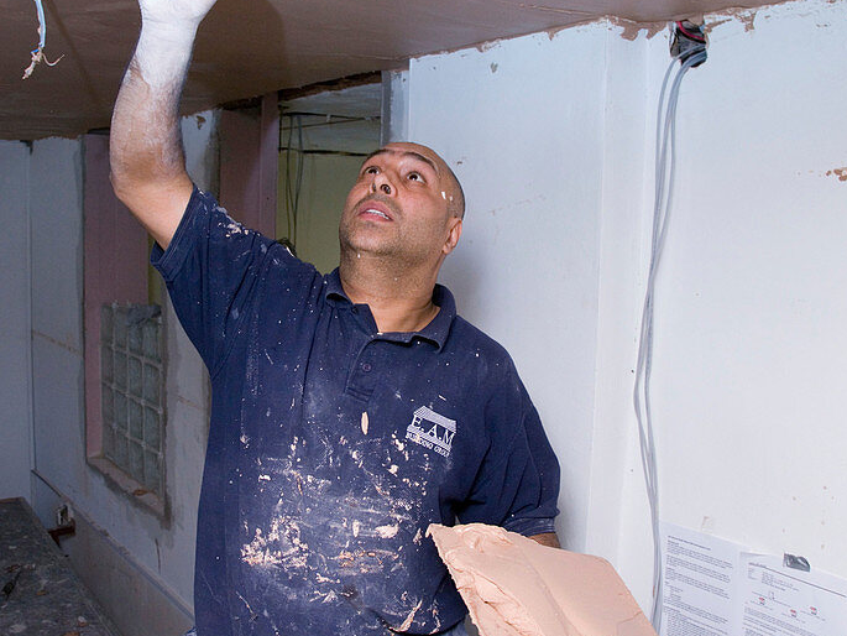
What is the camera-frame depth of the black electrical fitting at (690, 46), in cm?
144.9
